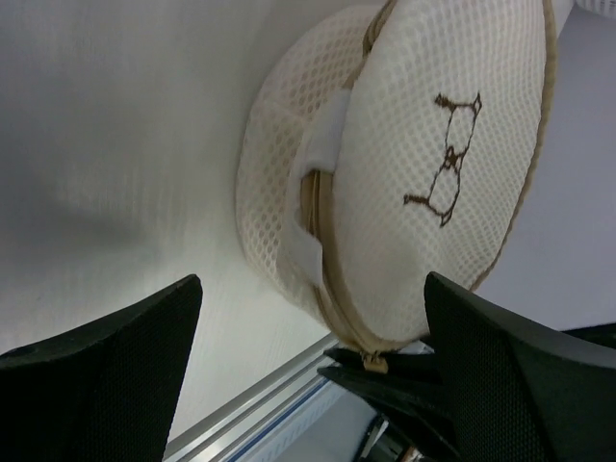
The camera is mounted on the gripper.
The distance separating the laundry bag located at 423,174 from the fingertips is 60 mm.
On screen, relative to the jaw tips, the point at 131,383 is lower.
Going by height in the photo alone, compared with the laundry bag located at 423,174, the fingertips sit lower.
